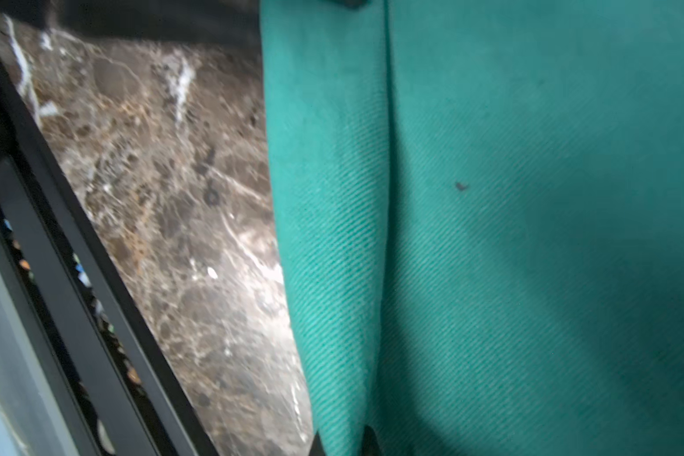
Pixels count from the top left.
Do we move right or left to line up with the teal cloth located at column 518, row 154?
right
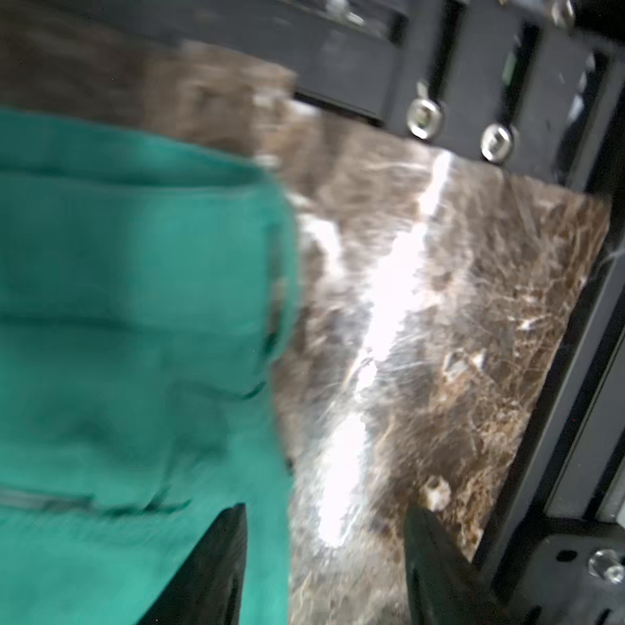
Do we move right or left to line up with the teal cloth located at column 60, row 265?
left
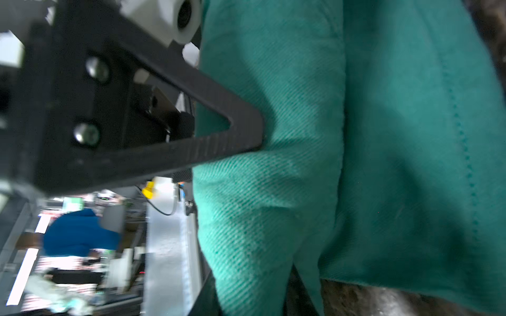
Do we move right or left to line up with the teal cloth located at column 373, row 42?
right
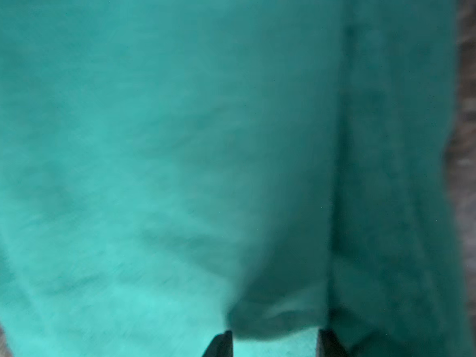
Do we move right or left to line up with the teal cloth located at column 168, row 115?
left
